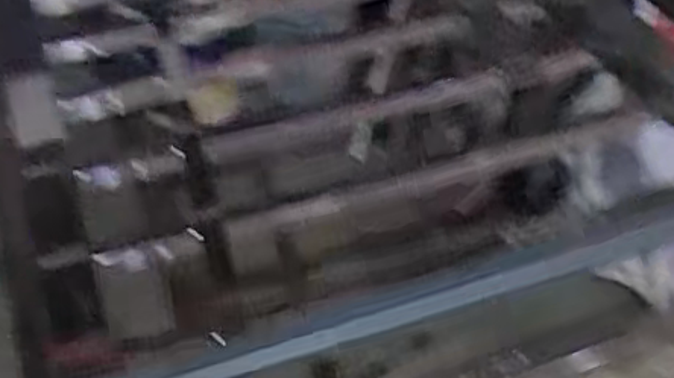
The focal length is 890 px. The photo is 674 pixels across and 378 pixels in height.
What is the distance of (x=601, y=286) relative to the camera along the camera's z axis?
0.730 metres

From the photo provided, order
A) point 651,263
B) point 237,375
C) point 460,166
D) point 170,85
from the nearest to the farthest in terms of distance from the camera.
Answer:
point 237,375
point 651,263
point 460,166
point 170,85

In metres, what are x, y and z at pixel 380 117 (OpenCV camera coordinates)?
(0.052, -0.085, 1.069)

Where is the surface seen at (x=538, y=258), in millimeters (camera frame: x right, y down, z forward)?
(168, 58, 745)

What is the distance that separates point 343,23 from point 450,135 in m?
0.285

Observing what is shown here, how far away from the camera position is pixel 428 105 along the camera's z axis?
42.22 inches

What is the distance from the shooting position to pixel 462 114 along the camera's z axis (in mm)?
1084

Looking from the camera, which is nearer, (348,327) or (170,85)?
(348,327)

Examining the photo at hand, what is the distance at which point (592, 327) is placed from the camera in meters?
0.717

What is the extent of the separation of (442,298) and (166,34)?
85.1cm

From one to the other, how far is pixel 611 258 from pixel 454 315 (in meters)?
0.144

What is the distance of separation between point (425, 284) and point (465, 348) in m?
0.059

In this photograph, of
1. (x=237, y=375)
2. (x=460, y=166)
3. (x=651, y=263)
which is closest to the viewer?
(x=237, y=375)

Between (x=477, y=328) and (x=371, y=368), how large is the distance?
0.310 feet

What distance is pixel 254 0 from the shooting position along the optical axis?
4.086 feet

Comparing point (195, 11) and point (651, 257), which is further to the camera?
point (195, 11)

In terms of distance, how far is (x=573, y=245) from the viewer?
0.767 metres

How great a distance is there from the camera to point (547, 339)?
28.00 inches

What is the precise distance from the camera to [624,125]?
40.36 inches

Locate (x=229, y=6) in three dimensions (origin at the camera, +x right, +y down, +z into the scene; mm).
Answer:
(-152, -258, 1271)

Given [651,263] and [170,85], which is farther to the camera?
[170,85]

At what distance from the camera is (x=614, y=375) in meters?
0.707

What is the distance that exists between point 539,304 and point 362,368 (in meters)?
0.159
